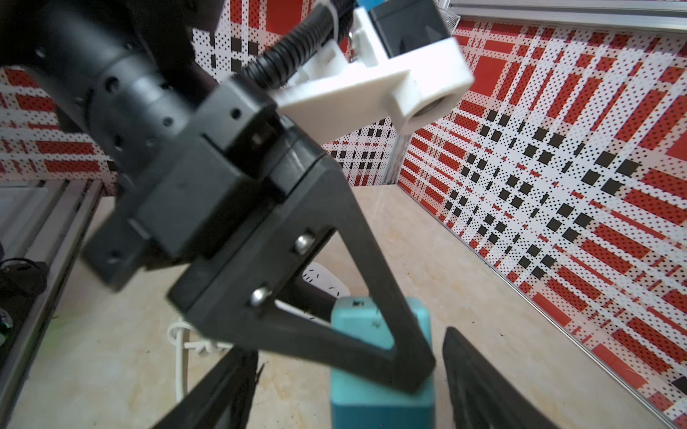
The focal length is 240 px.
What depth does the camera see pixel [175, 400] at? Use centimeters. Approximately 24 centimeters.
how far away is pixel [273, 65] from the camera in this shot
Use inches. Approximately 3 inches.
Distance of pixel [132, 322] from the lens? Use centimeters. Approximately 28 centimeters.
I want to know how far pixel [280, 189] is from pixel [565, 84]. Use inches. Approximately 24 inches.
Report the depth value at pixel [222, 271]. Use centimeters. Approximately 7 centimeters.
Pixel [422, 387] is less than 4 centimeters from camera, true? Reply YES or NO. NO.
